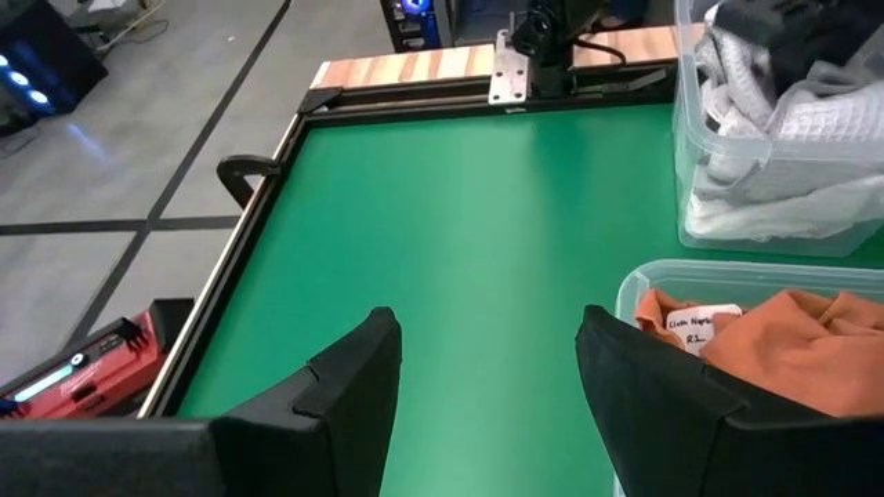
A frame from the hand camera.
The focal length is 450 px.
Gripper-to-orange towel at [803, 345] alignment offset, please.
Just 171 millimeters right and 65 millimeters down.
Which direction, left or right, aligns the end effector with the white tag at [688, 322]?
Right!
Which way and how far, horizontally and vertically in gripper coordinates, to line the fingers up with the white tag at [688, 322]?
Go 132 millimeters right and 72 millimeters down.
